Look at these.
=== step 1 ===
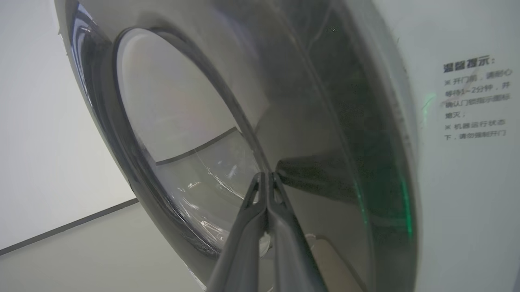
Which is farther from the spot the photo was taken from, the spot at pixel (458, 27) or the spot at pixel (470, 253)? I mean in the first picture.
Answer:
spot at pixel (470, 253)
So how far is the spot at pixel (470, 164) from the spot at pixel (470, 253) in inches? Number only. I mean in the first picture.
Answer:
2.1
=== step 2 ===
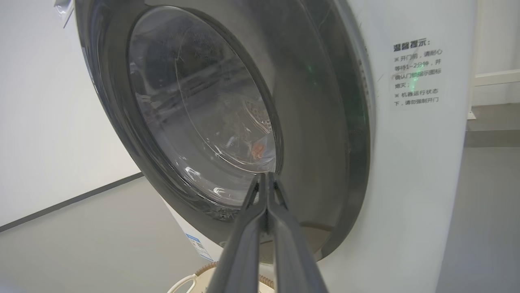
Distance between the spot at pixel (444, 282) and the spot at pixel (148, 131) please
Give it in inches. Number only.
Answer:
25.9
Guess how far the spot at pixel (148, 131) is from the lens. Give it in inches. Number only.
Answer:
15.0
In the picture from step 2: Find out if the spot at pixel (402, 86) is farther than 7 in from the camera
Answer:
No
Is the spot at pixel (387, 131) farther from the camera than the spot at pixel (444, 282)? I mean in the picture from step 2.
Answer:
No
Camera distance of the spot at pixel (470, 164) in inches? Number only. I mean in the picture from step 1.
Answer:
3.5
